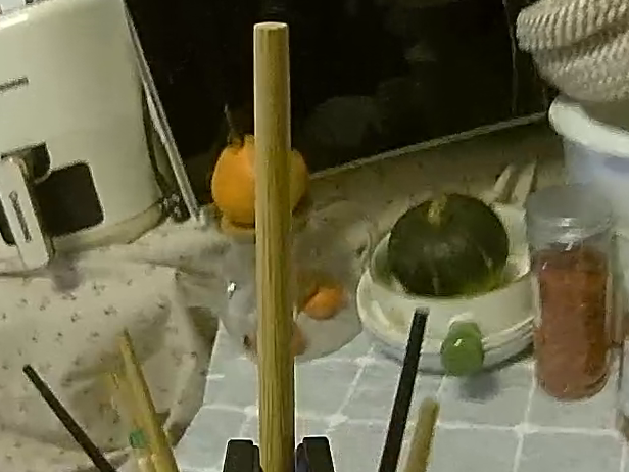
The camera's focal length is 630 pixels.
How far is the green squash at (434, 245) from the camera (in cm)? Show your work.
Physical size ≈ 9.9 cm
Edges: (386, 245), (509, 245)
Apparent size = 509 − 386 = 123 px
Distance from the camera = focal length × physical size ÷ apparent size = 630 × 9.9 ÷ 123 = 50.7 cm
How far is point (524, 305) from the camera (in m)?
0.438
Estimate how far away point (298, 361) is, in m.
0.553
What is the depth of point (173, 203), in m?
0.717
